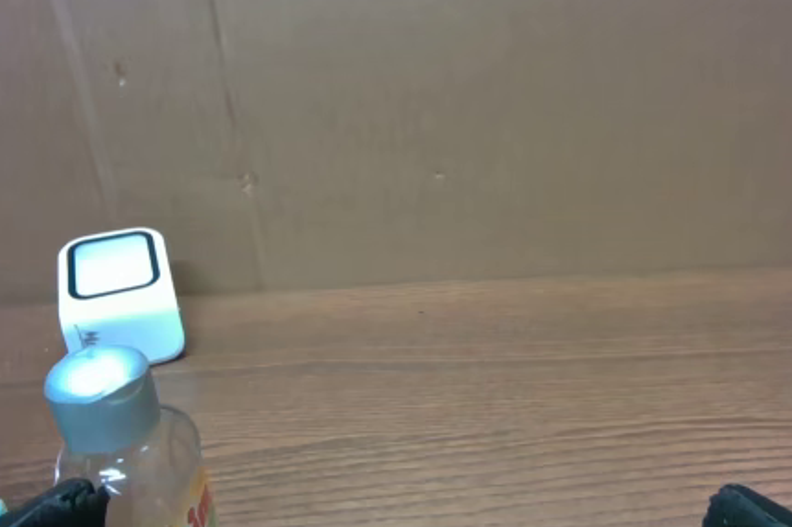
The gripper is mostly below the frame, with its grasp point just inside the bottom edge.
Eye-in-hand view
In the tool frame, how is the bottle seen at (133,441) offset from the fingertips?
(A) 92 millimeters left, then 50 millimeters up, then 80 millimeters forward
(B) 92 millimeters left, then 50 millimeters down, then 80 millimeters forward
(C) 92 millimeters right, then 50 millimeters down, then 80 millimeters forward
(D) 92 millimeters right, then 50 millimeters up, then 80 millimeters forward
B
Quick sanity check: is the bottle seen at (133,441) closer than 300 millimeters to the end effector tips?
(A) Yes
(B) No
A
